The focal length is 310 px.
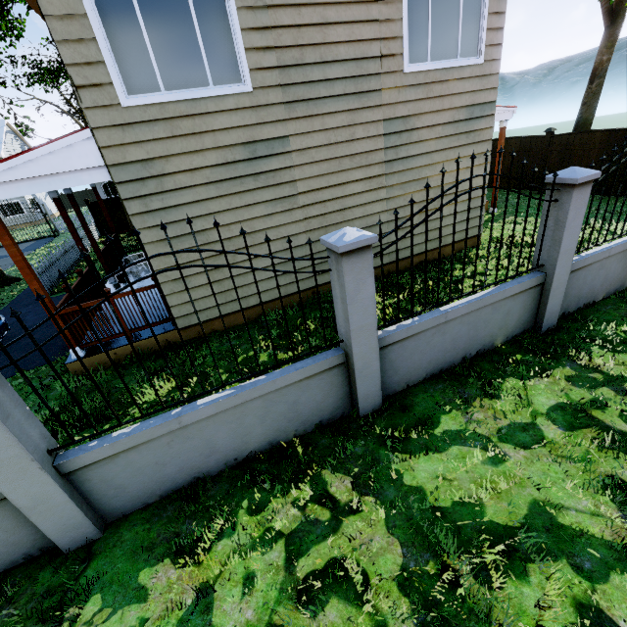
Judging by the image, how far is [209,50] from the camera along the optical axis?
4.81 meters

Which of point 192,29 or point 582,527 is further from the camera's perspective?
point 192,29

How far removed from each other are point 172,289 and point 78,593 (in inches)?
171

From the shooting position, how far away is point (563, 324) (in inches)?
201

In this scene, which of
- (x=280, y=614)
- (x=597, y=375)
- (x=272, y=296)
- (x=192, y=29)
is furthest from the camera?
(x=272, y=296)

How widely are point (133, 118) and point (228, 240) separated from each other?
7.48ft

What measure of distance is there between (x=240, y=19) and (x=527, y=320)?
6.41 metres

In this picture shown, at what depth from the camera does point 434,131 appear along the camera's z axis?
22.1 ft

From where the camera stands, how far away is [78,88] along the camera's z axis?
4395mm

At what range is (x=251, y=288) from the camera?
654cm

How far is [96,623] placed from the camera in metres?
2.62

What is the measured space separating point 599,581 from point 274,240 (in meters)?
6.06

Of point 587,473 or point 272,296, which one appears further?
point 272,296

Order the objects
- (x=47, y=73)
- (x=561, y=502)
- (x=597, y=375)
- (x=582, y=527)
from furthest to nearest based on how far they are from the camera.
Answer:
(x=47, y=73) > (x=597, y=375) > (x=561, y=502) > (x=582, y=527)

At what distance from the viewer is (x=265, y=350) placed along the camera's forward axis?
5758 mm

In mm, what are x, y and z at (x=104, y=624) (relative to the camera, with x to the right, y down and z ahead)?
(-1737, 2583, 2604)

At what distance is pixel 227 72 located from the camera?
5.00 metres

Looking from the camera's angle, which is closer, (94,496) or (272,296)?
(94,496)

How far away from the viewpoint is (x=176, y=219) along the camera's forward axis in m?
5.50

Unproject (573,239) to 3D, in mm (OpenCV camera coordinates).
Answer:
(3604, -1025, 4344)

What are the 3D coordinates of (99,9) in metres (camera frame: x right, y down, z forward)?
(-2.87, -4.08, 4.20)

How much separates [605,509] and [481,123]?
7548 mm

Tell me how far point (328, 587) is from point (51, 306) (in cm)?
593
